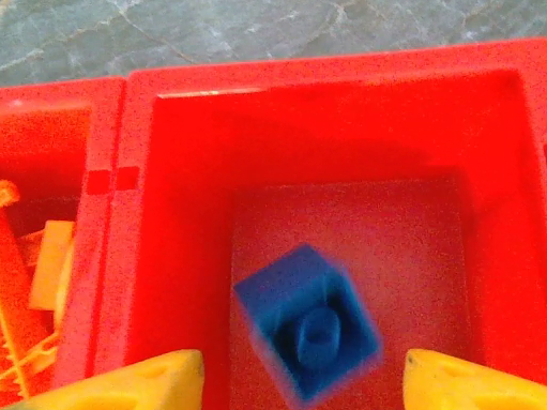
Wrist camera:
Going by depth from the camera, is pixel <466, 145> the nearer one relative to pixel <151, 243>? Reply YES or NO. NO
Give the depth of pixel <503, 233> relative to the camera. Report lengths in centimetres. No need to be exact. 12 centimetres
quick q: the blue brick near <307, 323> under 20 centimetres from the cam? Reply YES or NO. YES
